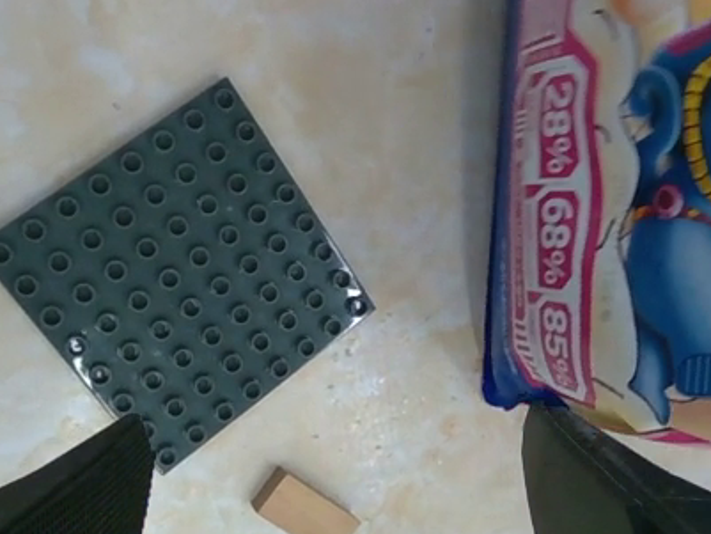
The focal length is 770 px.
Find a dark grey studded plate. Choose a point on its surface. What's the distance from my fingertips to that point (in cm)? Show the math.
Where the fingertips would meet: at (345, 426), depth ≈ 14.9 cm
Dark grey studded plate: at (174, 272), depth ≈ 33.3 cm
Ahead = object depth − fingertip depth = 33.3 − 14.9 = 18.4 cm
Right of the fingertips ≈ -7.4 cm
Down from the fingertips ≈ -4.3 cm
Distance = √(ahead² + right² + down²) = √(18.4² + (-7.4)² + (-4.3)²) = 20.3 cm
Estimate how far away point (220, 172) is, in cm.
33.6
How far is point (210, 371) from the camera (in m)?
0.349
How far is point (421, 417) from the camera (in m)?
0.405
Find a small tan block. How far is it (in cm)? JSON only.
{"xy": [288, 502], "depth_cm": 37.1}
